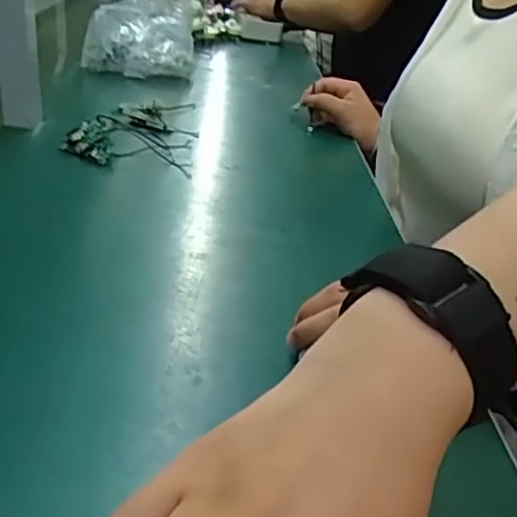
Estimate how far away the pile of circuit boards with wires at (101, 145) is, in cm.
79.9
